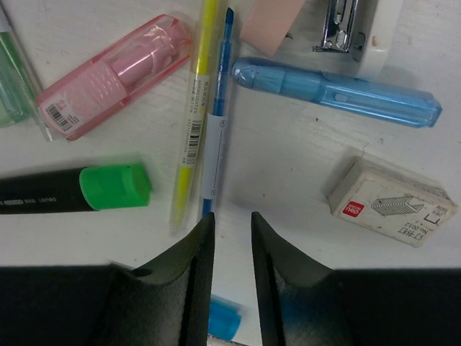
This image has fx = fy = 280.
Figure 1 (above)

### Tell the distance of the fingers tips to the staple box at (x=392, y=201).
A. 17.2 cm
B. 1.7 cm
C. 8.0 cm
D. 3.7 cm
C

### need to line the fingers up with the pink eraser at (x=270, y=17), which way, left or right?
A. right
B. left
A

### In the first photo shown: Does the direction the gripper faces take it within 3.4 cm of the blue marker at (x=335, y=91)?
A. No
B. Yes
A

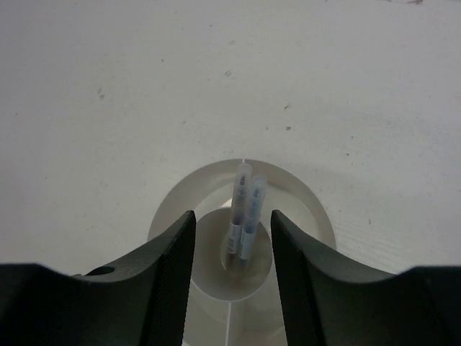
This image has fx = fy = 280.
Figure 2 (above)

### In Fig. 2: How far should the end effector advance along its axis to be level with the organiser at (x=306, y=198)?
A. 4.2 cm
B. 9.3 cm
A

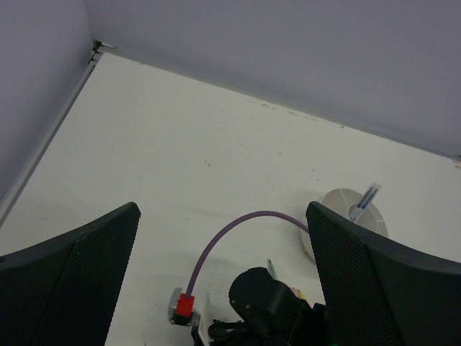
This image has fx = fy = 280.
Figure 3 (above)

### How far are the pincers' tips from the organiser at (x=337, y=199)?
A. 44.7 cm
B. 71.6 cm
A

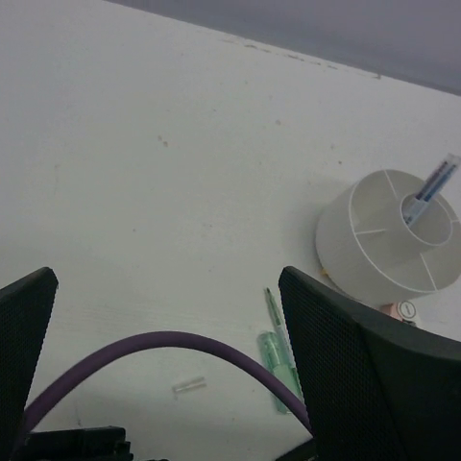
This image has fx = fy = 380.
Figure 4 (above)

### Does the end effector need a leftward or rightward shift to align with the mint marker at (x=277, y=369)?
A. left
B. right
B

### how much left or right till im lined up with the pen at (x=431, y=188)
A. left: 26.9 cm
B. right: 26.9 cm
B

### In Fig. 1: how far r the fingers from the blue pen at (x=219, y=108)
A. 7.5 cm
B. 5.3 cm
B

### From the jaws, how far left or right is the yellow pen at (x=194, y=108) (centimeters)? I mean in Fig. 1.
Left: 1.9 cm.

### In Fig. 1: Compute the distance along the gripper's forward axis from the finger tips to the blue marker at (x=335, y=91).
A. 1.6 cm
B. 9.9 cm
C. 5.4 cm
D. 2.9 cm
A

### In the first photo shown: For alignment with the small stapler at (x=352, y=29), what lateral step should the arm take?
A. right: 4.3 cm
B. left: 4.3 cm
A

